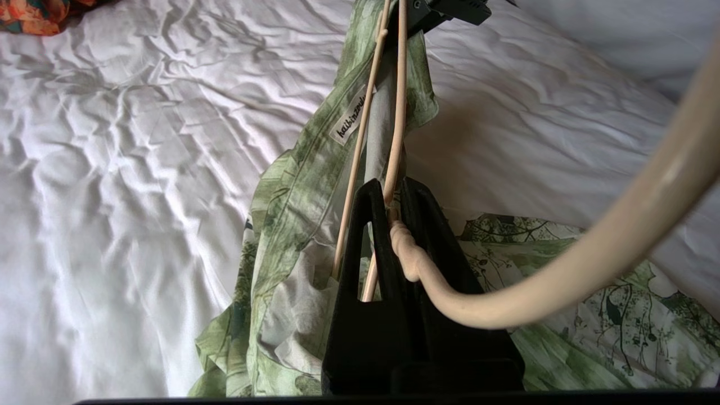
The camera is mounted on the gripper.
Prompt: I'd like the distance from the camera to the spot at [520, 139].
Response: 461 millimetres

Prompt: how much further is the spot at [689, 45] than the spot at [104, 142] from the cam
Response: 386 millimetres

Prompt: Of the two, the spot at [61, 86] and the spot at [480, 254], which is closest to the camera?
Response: the spot at [480, 254]

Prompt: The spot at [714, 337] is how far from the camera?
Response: 321 millimetres

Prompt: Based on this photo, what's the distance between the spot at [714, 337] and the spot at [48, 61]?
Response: 935 millimetres

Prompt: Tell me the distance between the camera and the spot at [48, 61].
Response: 586 millimetres

